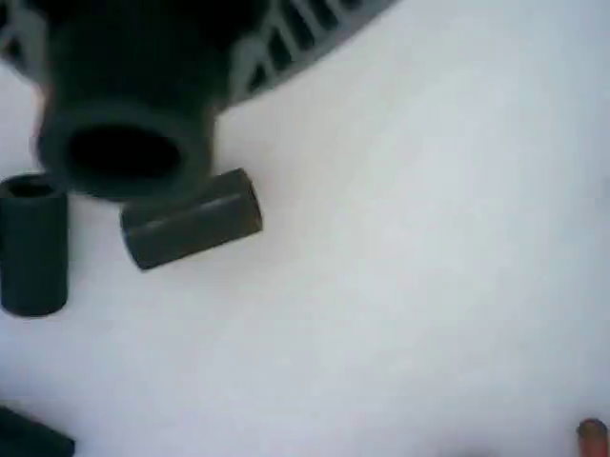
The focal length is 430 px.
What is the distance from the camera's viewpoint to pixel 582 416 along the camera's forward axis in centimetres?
22.5

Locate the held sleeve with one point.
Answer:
[124, 144]
